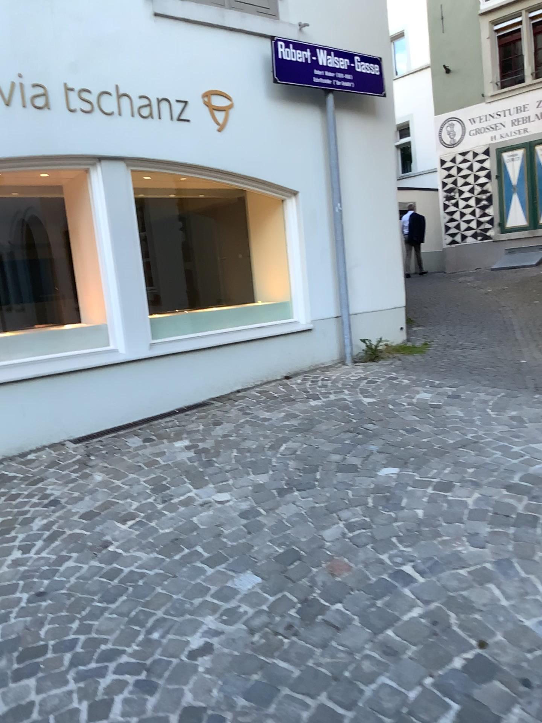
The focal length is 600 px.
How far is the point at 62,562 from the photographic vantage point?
2531mm

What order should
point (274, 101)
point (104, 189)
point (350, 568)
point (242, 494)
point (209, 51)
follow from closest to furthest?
1. point (350, 568)
2. point (242, 494)
3. point (104, 189)
4. point (209, 51)
5. point (274, 101)

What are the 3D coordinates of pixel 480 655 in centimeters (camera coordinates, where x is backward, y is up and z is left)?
(-177, -89, -62)

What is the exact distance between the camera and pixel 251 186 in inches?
192

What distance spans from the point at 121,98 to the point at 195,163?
2.21ft

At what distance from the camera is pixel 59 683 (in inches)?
71.7

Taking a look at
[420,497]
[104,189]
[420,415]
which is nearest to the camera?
[420,497]

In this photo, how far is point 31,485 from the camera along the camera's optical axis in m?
3.34

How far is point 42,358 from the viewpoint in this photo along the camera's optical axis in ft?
13.2

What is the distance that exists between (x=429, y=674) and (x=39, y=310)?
12.8ft

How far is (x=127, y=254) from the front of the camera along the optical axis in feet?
13.9

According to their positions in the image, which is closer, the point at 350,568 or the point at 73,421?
the point at 350,568

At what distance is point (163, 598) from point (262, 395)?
252 centimetres

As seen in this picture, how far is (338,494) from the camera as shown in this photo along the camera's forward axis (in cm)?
284

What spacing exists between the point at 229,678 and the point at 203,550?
2.48 ft

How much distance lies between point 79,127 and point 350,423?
2.62 metres

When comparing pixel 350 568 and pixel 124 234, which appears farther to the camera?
pixel 124 234

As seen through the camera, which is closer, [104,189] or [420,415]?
[420,415]

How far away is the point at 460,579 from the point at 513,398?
2.20 metres

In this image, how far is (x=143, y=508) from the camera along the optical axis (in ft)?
9.61

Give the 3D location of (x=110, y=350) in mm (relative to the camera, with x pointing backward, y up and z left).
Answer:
(-4242, 24, 1126)

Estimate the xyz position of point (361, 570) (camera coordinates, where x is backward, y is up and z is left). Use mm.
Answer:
(-2232, -805, -340)

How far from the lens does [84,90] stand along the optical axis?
3.97 meters
